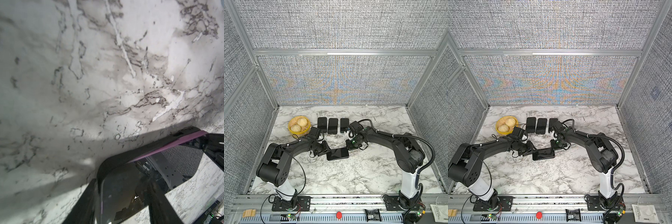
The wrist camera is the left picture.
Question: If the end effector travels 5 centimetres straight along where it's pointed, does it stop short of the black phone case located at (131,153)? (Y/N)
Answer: N

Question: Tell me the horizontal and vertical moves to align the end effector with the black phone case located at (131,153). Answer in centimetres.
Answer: Aiming the tool tip at the black phone case located at (131,153) without moving forward requires 1.0 centimetres to the right and 1.0 centimetres up.

